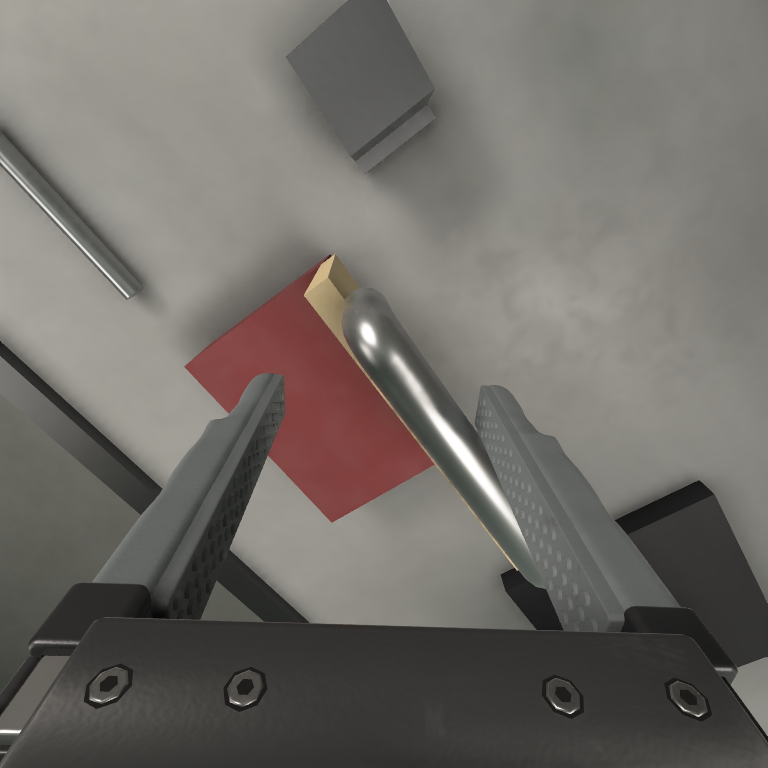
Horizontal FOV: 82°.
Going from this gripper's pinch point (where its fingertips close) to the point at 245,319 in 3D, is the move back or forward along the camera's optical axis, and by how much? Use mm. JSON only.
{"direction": "forward", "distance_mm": 163}

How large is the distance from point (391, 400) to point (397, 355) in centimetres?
1.8

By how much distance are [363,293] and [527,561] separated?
0.128 m

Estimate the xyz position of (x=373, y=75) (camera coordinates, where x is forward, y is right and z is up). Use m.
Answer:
(0.246, -0.006, 0.173)

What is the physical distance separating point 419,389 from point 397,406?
0.011 meters

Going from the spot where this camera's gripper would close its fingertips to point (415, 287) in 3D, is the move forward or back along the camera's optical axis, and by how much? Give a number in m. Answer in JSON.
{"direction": "forward", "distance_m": 0.186}

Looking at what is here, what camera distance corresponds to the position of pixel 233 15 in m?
0.284

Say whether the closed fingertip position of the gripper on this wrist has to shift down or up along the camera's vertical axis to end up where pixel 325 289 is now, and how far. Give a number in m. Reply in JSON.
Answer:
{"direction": "up", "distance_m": 0.044}

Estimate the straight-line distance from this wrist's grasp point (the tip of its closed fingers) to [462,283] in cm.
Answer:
21.4

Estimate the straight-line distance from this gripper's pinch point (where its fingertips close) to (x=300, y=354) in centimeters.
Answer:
16.8

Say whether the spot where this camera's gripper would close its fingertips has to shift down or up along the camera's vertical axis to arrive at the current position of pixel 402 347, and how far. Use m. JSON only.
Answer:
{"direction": "up", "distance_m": 0.018}

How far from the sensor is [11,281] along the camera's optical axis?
0.354 meters

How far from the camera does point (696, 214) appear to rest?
331 mm

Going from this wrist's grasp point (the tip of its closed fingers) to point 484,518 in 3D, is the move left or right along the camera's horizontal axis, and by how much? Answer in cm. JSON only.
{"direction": "right", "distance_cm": 4.1}

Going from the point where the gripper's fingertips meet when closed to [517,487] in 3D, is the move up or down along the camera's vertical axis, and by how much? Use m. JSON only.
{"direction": "down", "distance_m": 0.023}

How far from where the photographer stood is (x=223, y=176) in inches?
12.68

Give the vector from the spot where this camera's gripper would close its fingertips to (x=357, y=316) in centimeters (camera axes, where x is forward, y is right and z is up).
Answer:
(-1.9, -0.8, 2.9)

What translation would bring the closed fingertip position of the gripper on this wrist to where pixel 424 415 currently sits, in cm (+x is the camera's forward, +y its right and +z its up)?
(-1.4, 1.5, -0.5)

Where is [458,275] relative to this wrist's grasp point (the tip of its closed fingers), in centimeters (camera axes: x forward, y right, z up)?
(18.2, 6.0, 9.2)

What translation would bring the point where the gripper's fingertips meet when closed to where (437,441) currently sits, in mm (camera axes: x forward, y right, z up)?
(-10, 20, -15)
